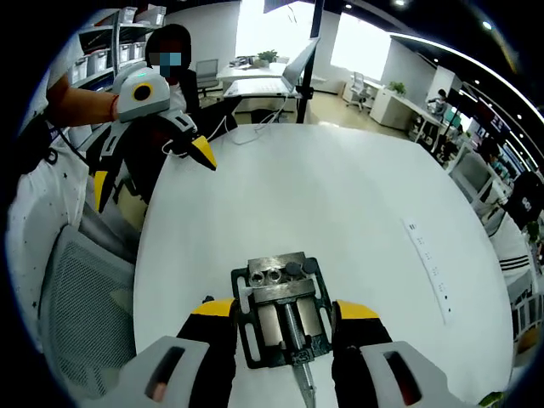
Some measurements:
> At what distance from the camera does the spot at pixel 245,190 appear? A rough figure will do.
14 in.
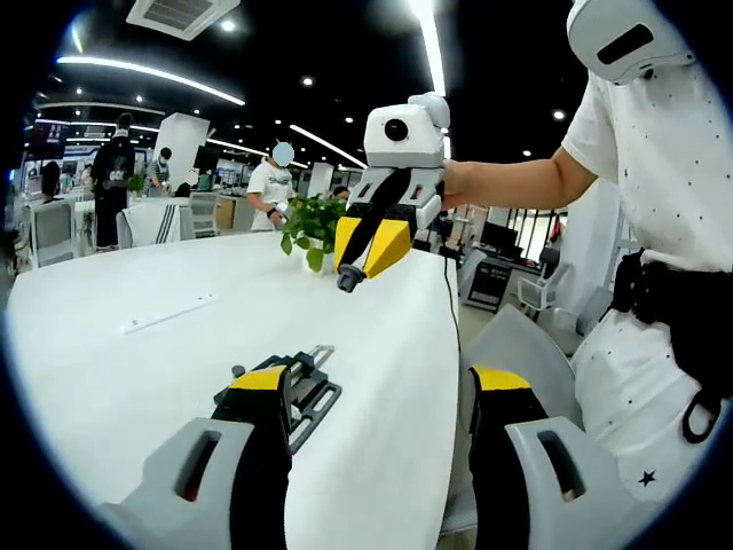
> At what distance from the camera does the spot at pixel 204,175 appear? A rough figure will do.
116 in.
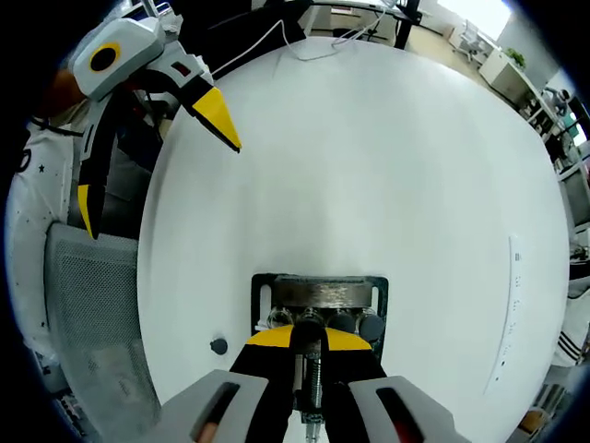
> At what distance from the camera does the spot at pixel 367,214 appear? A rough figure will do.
8 in.
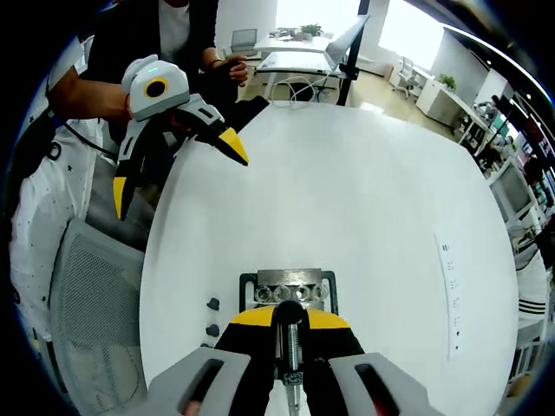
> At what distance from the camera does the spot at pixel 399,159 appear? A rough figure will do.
16 in.
